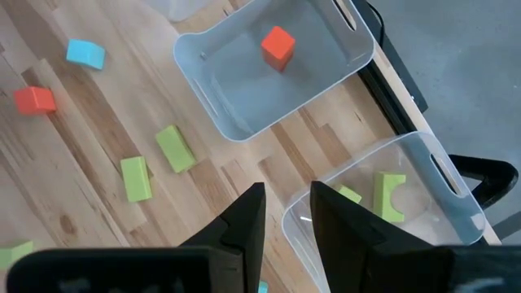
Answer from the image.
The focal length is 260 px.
Ignoring the half of the frame that the green block seen at (x=176, y=150) is in, which half remains to look at, left or right?
Answer: right
If the gripper moved left, as seen from its wrist camera, would that carry it toward the green block seen at (x=176, y=150)?
Answer: yes
Starting at the middle of the photo, does the path to the blue block seen at (x=85, y=53) head towards or away from the left border?
Answer: towards
If the gripper shifted slightly right, as seen from its camera, would its distance to the red-orange cube seen at (x=33, y=98) become larger or smaller?
Answer: larger
Which way, left or right, is the wrong direction to pan the camera to centre the blue block seen at (x=85, y=53)?
Answer: right
Is the red-orange cube seen at (x=33, y=98) lost if only the right half of the frame is kept?
Answer: yes
